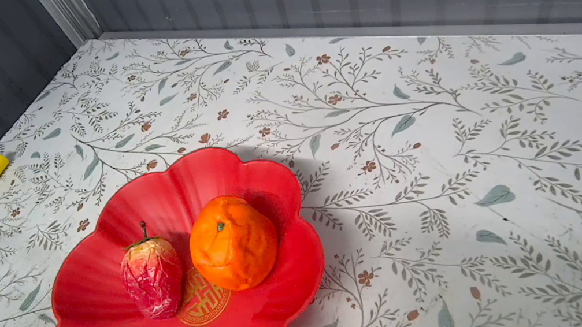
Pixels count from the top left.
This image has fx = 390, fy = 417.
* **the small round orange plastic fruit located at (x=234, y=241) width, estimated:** 7 cm
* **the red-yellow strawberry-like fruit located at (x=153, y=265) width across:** 5 cm
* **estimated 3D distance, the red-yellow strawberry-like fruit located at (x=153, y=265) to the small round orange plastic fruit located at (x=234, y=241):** 9 cm
